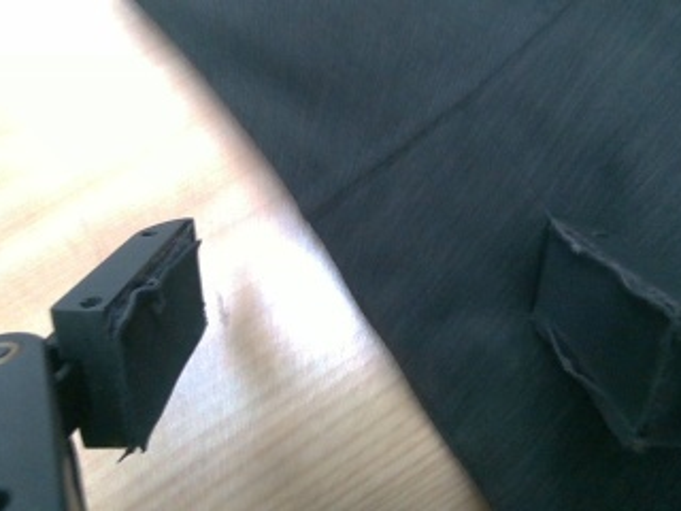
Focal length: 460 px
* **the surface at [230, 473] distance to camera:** 0.104 metres.
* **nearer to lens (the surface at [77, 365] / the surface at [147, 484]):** The surface at [77, 365].
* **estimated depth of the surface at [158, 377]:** 0.078 metres.
